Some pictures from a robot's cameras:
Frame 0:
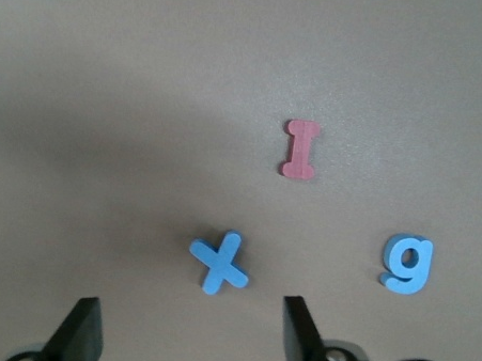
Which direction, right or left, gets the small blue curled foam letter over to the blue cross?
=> left
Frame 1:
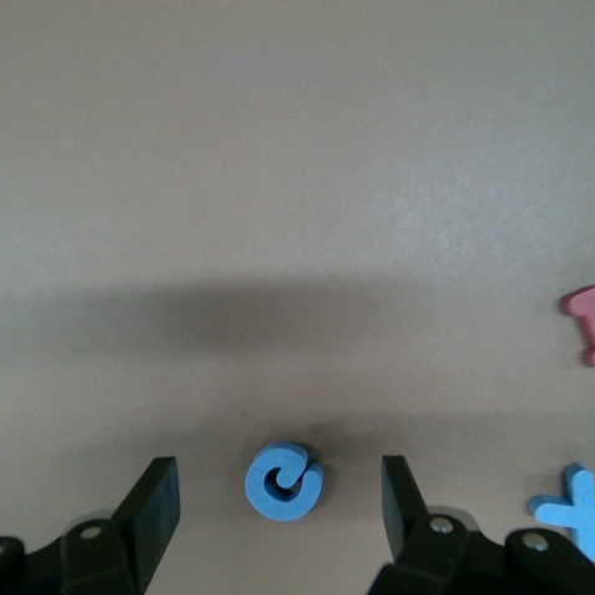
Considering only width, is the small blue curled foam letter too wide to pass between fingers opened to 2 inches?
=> no
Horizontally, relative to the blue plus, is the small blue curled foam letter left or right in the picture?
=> left
